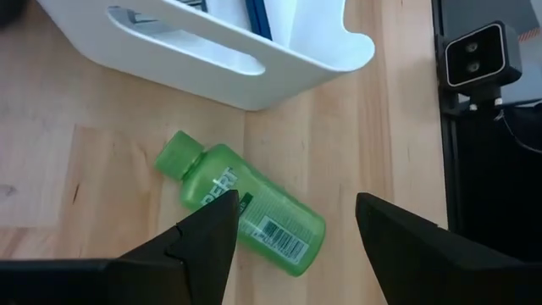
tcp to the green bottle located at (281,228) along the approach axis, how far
Still 0.021 m.
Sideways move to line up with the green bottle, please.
About 0.006 m left.
